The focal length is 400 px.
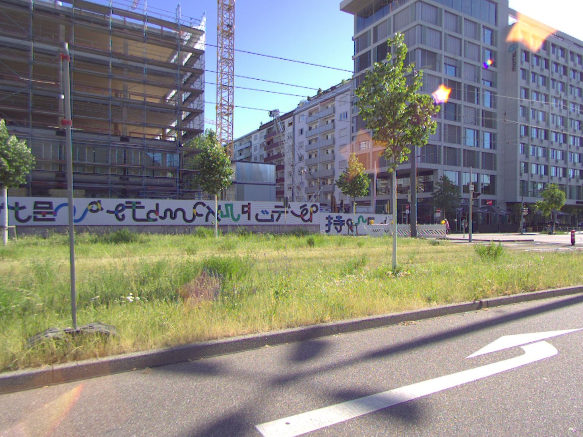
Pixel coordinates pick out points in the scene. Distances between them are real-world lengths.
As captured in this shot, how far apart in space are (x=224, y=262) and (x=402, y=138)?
5.05 meters

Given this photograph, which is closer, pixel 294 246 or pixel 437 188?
pixel 294 246

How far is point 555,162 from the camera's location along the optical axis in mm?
66222

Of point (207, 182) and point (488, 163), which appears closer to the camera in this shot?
point (207, 182)

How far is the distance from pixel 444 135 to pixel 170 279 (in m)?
54.5

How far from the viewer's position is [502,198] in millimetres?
62140

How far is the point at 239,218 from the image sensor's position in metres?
35.0

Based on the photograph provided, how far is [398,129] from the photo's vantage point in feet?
33.0

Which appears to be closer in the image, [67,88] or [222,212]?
[67,88]

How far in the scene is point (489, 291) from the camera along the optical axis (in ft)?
22.6

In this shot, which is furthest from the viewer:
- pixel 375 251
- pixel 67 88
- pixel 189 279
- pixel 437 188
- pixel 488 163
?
pixel 488 163

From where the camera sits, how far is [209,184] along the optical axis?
22116mm

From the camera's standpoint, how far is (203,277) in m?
7.94

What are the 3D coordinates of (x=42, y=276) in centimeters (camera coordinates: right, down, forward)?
(-503, 113, 816)

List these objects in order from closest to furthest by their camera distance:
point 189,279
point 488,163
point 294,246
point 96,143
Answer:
point 189,279, point 294,246, point 96,143, point 488,163

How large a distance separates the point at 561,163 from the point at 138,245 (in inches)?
2926

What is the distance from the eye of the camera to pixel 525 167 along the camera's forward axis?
61950 mm

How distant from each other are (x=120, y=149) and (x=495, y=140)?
53.5 meters

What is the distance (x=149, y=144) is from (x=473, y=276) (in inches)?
1476

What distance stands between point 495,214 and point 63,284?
65568 millimetres

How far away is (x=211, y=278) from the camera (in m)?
7.95

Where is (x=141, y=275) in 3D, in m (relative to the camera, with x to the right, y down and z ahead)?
(-3.36, 1.22, 8.97)

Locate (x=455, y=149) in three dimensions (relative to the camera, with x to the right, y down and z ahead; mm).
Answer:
(23589, -9551, 56523)
